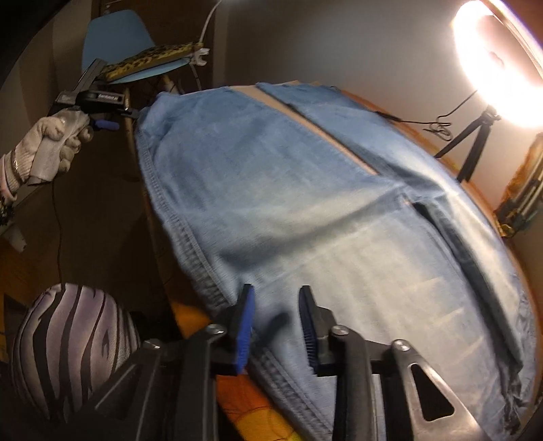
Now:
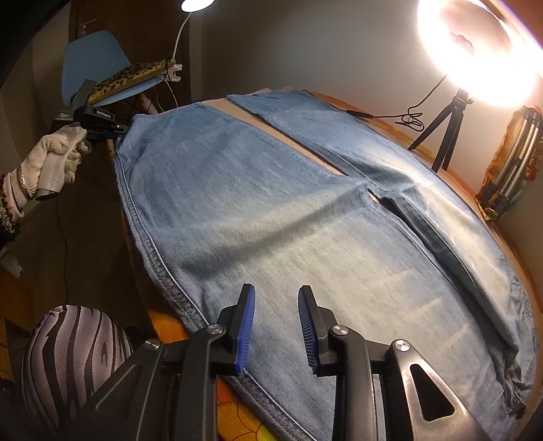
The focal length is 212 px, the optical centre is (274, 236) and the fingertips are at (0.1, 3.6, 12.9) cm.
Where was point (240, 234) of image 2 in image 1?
[289, 224]
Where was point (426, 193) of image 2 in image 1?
[453, 202]
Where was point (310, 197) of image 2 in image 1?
[354, 193]
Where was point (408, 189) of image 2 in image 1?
[440, 197]
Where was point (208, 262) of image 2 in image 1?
[249, 252]
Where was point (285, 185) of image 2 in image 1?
[324, 178]
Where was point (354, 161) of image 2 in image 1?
[389, 162]
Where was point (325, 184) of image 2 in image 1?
[364, 182]
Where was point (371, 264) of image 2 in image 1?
[406, 267]
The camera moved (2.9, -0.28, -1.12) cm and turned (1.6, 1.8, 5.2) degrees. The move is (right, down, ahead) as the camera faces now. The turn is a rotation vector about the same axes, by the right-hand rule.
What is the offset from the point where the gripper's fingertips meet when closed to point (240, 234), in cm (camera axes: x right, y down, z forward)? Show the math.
Same point in image 1: (289, 224)
Lens distortion: small
With the camera's turn undone = (289, 224) rotated by (-1.6, -1.8, -5.2) degrees = (281, 229)
Shift in x = 281 - 240 = 41 px
Pixels from centre = 281 - 274 = 7 px
Depth = (focal length × move right - pixels from centre × move ahead) / shift = (212 × 2.9 - 7 × (-1.12)) / 41 = (614.8 - (-7.84)) / 41 = 622.64 / 41 = 15.2 cm
Right of the camera = (x - centre x) × depth / focal length = (240 - 274) × 15.2 / 212 = -2.4 cm
Down from the camera = (y - centre y) × depth / focal length = (234 - 236) × 15.2 / 212 = -0.1 cm
From the fingertips = (right, down, depth) - fingertips = (-2.4, -0.1, 15.2) - (0.1, 3.6, 12.9) = (-2.5, -3.7, 2.3) cm
Between the fingers? no
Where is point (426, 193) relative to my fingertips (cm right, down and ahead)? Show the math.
Same point in image 1: (453, 202)
Lens distortion: too large to triangulate
Depth ≈ 23.5 cm
Right of the camera ≈ 21.1 cm
Down from the camera ≈ -6.0 cm
From the fingertips = (right, down, depth) - fingertips = (21.1, -6.0, 23.5) - (0.1, 3.6, 12.9) = (21.0, -9.6, 10.6) cm
Between the fingers? no
